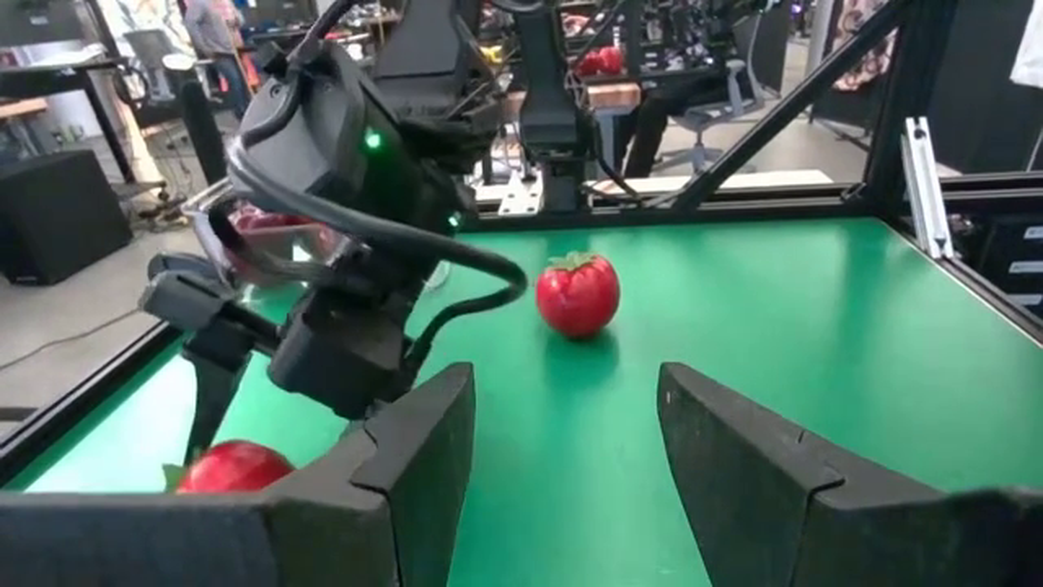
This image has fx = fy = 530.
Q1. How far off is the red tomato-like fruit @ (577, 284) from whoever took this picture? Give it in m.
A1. approx. 0.411 m

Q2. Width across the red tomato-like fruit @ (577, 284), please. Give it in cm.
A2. approx. 6.7 cm

